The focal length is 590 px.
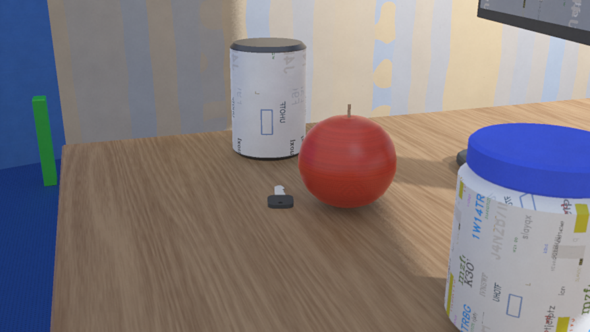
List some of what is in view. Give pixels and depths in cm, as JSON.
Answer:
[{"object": "can", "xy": [268, 97], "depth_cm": 54.7}, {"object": "key", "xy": [280, 199], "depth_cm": 47.3}]

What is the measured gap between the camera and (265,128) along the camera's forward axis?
0.557m

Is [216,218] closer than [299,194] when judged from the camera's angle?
Yes

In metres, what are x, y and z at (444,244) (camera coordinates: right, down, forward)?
(0.103, 0.055, 0.407)

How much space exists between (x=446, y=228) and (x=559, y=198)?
17.7 centimetres

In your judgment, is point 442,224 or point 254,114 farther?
point 254,114

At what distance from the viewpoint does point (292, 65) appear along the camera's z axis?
545 millimetres

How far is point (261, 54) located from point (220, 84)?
0.440 m

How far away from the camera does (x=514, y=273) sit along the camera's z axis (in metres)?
0.271

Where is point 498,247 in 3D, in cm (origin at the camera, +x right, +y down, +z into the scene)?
(9.5, 3.8, 27.3)

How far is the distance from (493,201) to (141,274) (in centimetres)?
21.7

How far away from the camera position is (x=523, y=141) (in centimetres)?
28.7

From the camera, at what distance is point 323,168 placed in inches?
17.00

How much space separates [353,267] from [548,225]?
14.5cm

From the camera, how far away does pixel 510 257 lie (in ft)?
0.887

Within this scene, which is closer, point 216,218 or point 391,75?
point 216,218

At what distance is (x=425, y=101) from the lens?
3.622 ft

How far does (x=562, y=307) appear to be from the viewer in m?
0.270
